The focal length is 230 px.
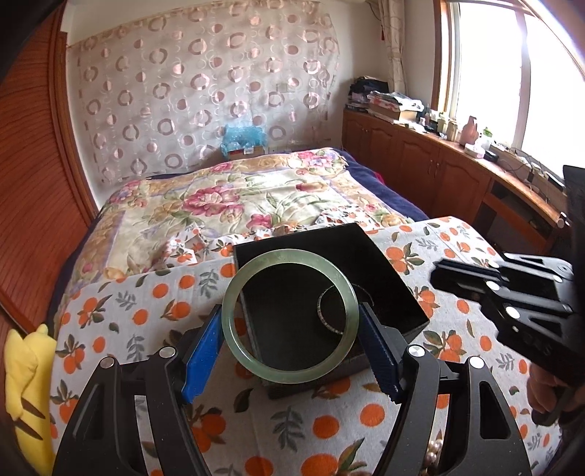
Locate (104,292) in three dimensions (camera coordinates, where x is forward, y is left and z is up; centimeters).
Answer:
(21.6, 24.8, -5.7)

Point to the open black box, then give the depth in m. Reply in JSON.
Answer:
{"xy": [388, 271], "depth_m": 0.183}

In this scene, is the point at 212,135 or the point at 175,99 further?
the point at 212,135

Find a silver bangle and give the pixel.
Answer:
[324, 315]

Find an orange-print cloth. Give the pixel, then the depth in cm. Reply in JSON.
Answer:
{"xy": [443, 412], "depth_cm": 12.5}

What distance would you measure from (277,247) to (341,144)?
2193 millimetres

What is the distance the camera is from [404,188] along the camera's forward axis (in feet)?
4.837

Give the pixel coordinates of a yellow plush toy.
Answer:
(26, 381)

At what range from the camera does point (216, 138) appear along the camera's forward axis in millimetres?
1676

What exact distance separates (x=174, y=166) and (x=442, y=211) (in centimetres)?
209.5

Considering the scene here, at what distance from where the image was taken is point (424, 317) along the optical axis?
0.466 feet

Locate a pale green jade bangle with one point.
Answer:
(234, 293)

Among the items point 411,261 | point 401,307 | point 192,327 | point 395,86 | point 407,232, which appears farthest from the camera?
point 395,86

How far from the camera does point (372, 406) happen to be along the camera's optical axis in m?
0.142

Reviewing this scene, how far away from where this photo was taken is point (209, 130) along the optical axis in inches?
63.30

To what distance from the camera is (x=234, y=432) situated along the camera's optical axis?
12.6 centimetres

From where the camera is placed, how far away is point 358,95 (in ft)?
5.377

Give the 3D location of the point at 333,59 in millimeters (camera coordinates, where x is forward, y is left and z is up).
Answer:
(1450, -366, 1689)

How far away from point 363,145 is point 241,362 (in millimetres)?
2037

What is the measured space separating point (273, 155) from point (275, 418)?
51.68 inches

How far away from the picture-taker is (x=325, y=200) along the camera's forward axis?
2.983 feet

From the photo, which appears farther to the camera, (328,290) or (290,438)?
(328,290)
